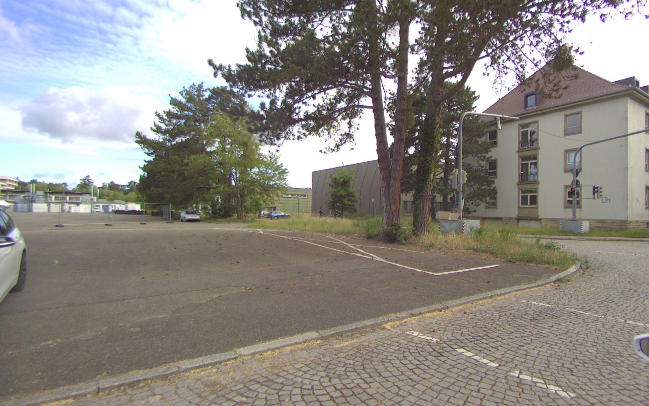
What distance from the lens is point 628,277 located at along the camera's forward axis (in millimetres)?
7761

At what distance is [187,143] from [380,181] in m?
36.6

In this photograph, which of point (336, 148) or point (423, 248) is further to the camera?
point (336, 148)

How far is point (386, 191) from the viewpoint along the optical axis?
14.9m

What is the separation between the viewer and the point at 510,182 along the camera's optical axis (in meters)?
38.0

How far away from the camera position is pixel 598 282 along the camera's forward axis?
7211mm

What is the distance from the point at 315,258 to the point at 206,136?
122ft

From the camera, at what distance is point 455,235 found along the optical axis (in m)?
14.2

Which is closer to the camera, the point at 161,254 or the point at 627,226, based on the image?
the point at 161,254

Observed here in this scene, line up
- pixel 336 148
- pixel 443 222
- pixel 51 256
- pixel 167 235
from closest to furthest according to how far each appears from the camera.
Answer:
pixel 51 256, pixel 167 235, pixel 443 222, pixel 336 148

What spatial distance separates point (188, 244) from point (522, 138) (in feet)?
131

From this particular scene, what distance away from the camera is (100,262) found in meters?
7.65

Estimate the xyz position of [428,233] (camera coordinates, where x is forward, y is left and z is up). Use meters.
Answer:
(14.19, -4.32, -1.15)

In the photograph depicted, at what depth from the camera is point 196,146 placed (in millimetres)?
42601

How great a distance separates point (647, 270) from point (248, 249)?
10.8m

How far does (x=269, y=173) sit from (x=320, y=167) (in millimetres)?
33392

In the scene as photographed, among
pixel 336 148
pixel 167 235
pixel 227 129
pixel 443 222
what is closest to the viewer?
pixel 167 235

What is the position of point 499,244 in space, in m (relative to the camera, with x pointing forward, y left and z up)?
(10.75, -5.57, -1.22)

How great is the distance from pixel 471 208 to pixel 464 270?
31.2 metres

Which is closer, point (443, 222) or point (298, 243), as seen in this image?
point (298, 243)

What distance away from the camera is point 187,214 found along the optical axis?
1537 inches

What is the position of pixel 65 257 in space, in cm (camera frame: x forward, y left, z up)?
(797, 627, -119)

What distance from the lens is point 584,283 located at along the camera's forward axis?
718 centimetres
